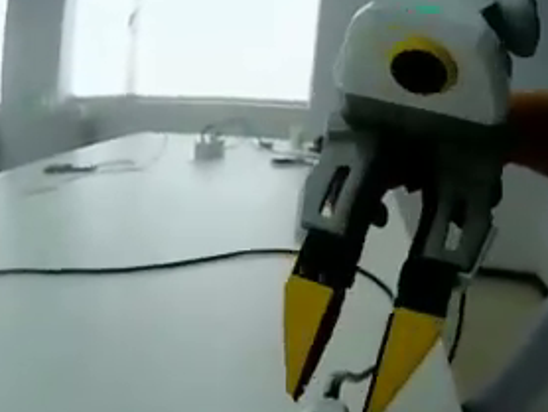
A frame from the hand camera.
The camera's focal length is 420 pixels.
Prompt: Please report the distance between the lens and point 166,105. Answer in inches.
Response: 97.8 in

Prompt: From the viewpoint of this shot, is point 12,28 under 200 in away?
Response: Yes

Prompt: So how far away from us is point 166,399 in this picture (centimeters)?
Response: 30.3 cm

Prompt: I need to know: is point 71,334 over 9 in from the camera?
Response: Yes

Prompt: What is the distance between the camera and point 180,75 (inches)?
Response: 95.8 in

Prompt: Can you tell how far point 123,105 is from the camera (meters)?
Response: 2.544 m

